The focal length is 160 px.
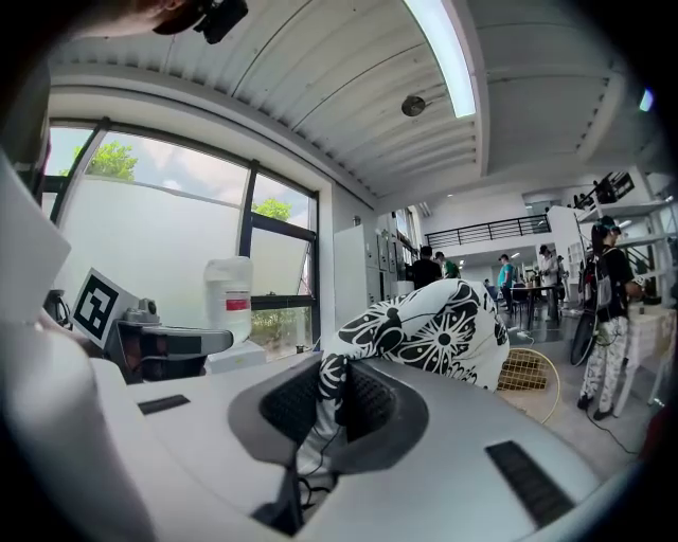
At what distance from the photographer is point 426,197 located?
223.5 centimetres

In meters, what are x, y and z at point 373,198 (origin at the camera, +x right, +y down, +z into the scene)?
(0.703, -1.395, 2.703)

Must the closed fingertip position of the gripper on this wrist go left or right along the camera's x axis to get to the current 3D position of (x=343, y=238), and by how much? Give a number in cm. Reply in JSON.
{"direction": "right", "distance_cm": 10.7}

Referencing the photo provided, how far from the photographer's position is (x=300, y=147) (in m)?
1.454

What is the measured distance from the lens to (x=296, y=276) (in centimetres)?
189.0

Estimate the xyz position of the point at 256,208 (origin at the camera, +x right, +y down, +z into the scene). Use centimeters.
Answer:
(-81.6, -70.7, 151.6)

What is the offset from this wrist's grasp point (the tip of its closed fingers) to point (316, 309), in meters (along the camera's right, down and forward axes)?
(-0.219, 0.371, 1.828)

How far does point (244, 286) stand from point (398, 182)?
266.9 centimetres

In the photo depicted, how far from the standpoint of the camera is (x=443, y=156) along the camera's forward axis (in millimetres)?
1631

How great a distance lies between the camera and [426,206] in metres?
5.226

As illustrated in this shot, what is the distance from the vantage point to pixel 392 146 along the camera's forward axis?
5.272 ft

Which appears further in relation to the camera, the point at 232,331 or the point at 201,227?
the point at 201,227

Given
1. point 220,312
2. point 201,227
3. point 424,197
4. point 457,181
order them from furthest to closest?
point 424,197, point 457,181, point 201,227, point 220,312

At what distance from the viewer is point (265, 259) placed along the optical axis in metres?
1.579

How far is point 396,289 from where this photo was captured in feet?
6.829

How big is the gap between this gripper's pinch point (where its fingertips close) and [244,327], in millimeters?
871

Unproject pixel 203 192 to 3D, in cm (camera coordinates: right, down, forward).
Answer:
(-119.0, -75.9, 112.3)

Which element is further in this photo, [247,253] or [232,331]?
[247,253]

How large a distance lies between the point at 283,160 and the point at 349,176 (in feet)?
3.348

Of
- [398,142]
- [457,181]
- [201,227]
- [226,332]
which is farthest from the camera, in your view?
[457,181]

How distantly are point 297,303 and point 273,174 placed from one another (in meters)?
1.547

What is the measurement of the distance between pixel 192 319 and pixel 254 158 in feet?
5.562

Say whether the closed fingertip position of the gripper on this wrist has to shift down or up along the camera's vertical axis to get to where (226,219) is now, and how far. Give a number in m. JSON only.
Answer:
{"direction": "up", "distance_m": 0.573}

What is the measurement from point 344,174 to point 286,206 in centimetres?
97.0

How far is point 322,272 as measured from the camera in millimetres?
1930

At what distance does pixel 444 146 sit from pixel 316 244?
83.14 inches
